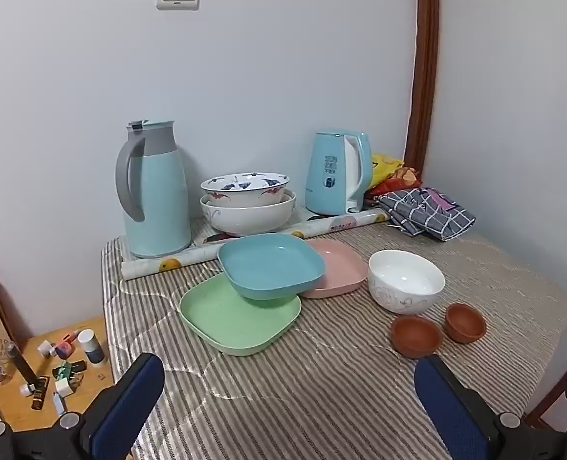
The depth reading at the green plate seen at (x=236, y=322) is 381 mm.
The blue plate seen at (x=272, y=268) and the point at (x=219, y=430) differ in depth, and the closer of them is the point at (x=219, y=430).
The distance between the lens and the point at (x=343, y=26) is 675 mm.
